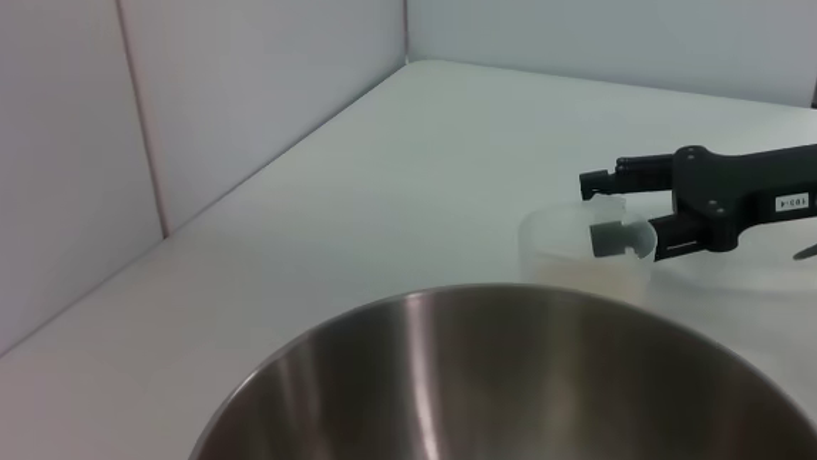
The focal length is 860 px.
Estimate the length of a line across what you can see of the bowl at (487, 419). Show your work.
Actual size ≈ 21.6 cm
Edges: (212, 420), (806, 420)
Size in the image = 806 - 212 = 594 px
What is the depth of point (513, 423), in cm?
39.6
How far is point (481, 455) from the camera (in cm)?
39.6
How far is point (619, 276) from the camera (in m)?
0.484
